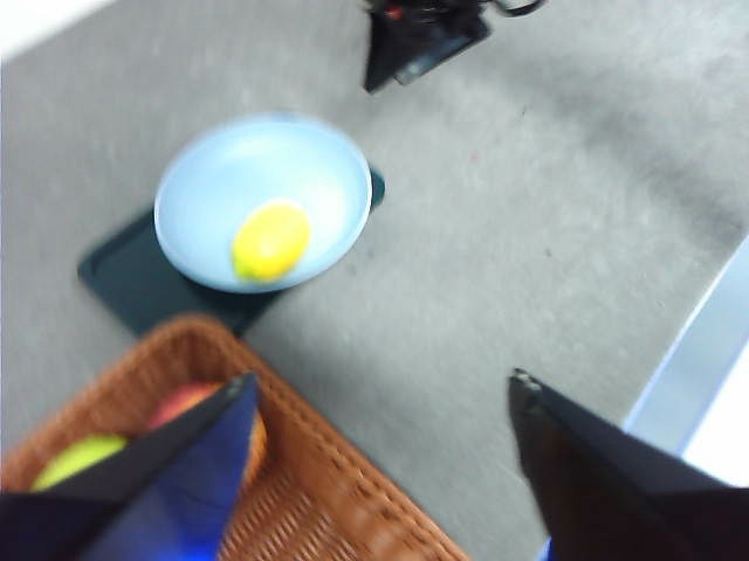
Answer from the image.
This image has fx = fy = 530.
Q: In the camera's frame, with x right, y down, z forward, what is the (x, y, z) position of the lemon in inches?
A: -3.8, -1.4, 17.9
